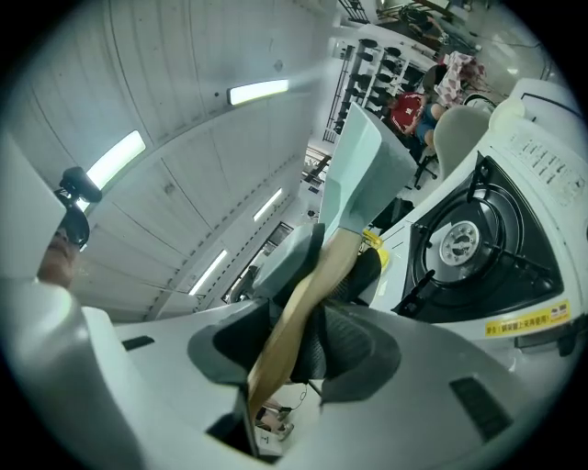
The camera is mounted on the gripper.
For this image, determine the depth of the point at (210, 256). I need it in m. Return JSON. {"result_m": 2.91}
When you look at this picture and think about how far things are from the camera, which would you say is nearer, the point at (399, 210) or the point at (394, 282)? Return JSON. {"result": "point at (394, 282)"}
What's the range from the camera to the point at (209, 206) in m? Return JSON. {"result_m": 2.19}
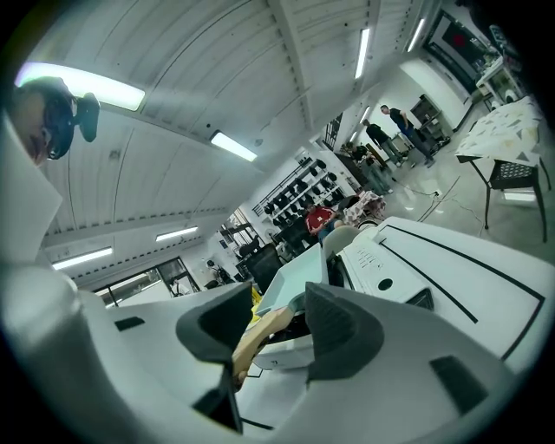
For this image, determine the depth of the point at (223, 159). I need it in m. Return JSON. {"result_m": 2.39}
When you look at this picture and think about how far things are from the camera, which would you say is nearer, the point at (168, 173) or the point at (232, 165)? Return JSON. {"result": "point at (168, 173)"}
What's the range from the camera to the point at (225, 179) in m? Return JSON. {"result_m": 3.04}
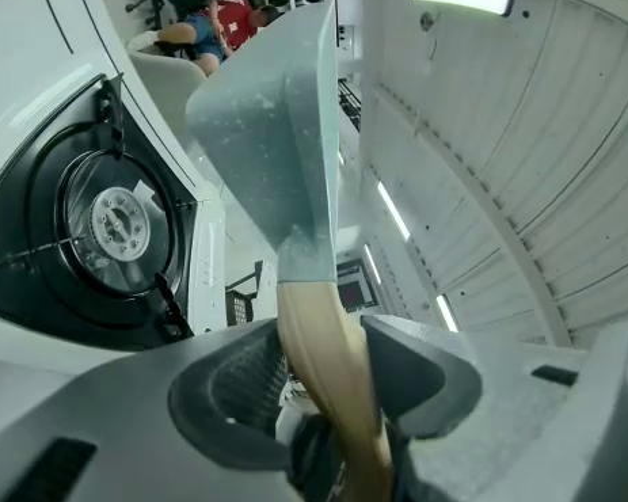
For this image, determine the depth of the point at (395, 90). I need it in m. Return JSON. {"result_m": 2.50}
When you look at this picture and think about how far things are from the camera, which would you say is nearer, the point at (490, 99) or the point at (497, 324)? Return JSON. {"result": "point at (490, 99)"}
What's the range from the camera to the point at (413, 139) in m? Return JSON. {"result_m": 2.60}
